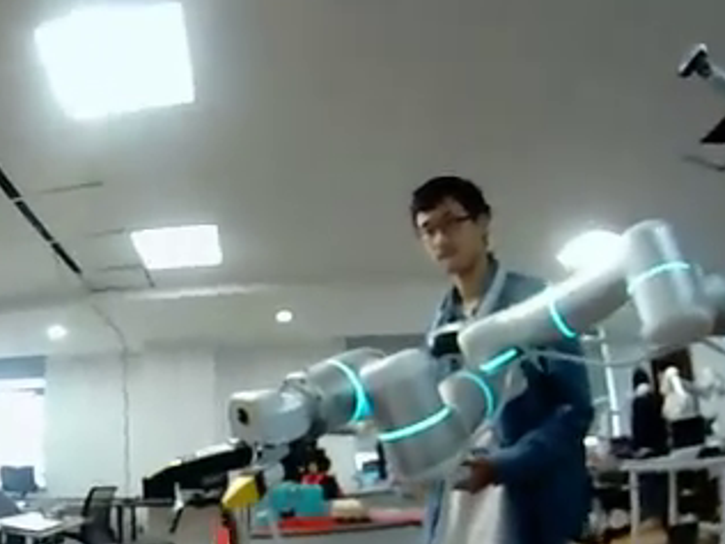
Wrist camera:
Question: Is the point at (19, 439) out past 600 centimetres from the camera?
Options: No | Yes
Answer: No

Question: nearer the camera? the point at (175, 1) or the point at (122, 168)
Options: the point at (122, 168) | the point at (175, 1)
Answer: the point at (175, 1)

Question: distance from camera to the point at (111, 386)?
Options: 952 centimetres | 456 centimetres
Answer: 456 centimetres

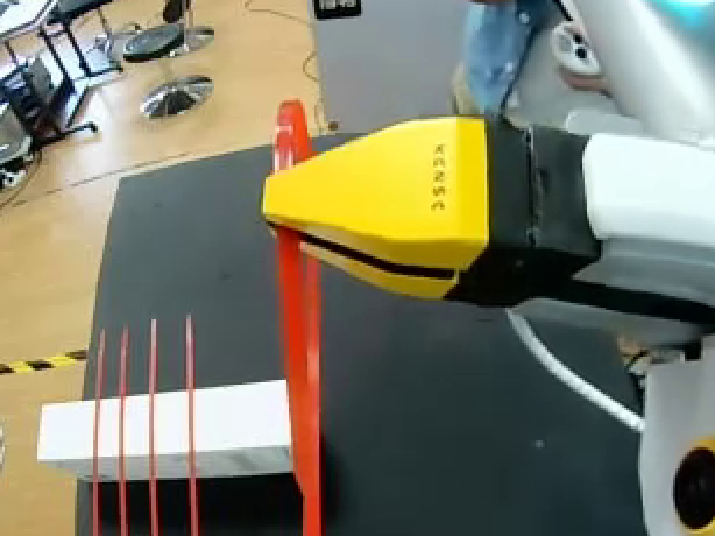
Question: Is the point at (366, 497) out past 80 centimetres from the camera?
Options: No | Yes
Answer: No

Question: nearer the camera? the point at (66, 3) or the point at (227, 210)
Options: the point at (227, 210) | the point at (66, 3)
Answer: the point at (227, 210)

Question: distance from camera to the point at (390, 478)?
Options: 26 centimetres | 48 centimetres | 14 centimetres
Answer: 48 centimetres

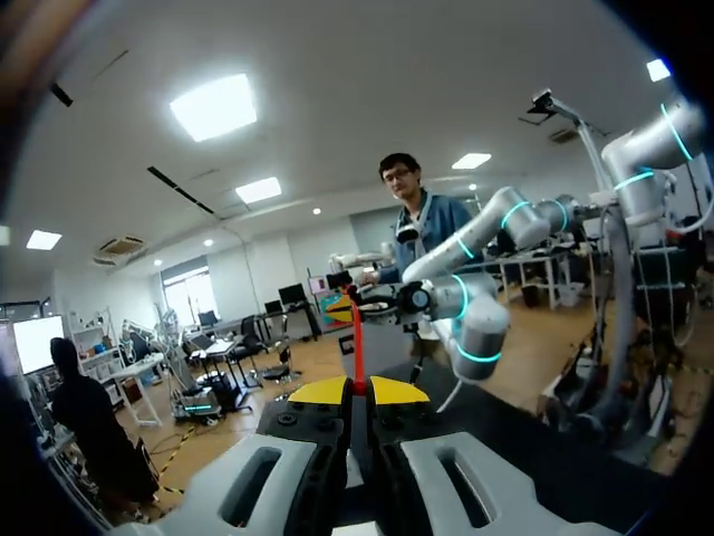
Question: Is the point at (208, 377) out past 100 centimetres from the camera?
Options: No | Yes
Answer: Yes

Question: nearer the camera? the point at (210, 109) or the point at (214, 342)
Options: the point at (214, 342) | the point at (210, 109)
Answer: the point at (210, 109)

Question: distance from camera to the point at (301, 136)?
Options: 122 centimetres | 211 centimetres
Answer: 211 centimetres

